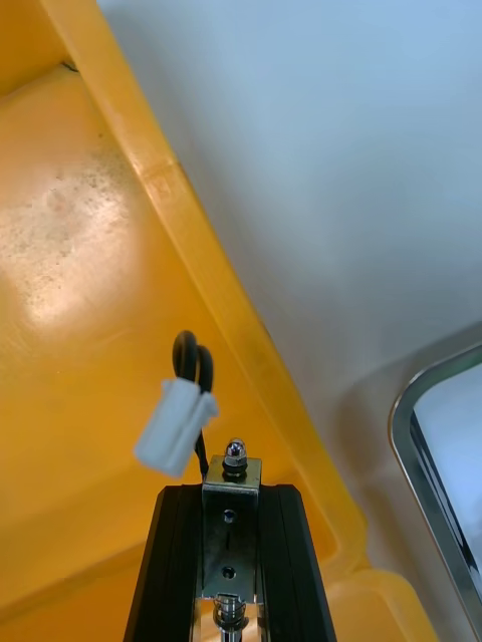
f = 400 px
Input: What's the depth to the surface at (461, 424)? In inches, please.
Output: Roughly 10.1 in from the viewpoint.
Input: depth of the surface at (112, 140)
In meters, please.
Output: Roughly 0.202 m from the viewpoint.
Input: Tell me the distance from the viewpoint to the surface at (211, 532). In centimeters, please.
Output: Estimated at 9.7 cm.
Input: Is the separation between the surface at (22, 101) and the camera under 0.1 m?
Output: no
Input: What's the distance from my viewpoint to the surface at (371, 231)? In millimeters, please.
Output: Somewhere near 223 mm.
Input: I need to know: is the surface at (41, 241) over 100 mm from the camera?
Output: yes
